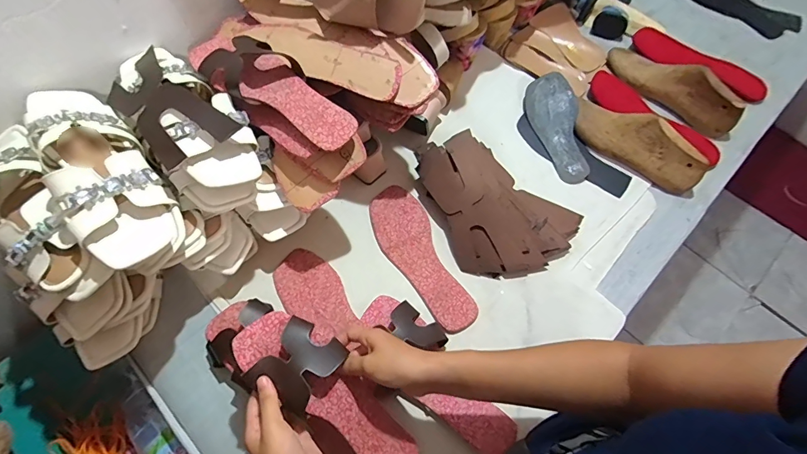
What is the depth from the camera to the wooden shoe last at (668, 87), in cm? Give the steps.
Edge pixels: (616, 47), (736, 125)
True size across the line of sight ≈ 25.1 cm
Apparent size = √((736 − 616)² + (125 − 47)²) = 143 px
Focal length ≈ 410 px
Depth = focal length × true size / apparent size = 410 × 25.1 / 143 = 72.0 cm
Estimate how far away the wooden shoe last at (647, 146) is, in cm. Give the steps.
Edge pixels: (579, 100), (705, 174)
True size across the line of sight ≈ 23.4 cm
Apparent size = √((705 − 579)² + (174 − 100)²) = 146 px
Depth = focal length × true size / apparent size = 410 × 23.4 / 146 = 65.7 cm
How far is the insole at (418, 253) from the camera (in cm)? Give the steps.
Edge pixels: (382, 190), (459, 332)
True size across the line of sight ≈ 23.7 cm
Apparent size = √((459 − 382)² + (332 − 190)²) = 162 px
Depth = focal length × true size / apparent size = 410 × 23.7 / 162 = 60.0 cm
